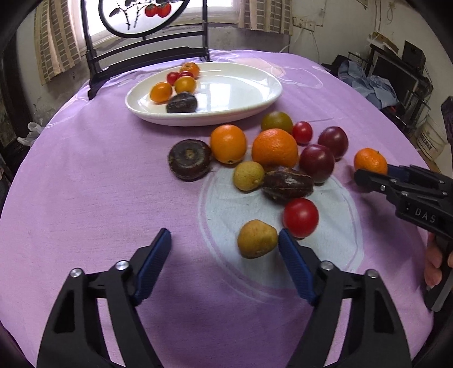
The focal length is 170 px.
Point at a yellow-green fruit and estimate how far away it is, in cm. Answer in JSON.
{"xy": [258, 238], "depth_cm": 10.8}
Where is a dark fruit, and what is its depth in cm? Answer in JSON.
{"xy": [191, 156], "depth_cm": 15.9}
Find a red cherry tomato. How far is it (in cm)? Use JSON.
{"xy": [301, 215], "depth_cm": 11.6}
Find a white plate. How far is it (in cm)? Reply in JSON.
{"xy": [232, 92], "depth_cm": 26.9}
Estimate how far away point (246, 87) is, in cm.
28.1
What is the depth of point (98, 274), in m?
0.064
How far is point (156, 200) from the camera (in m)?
0.149
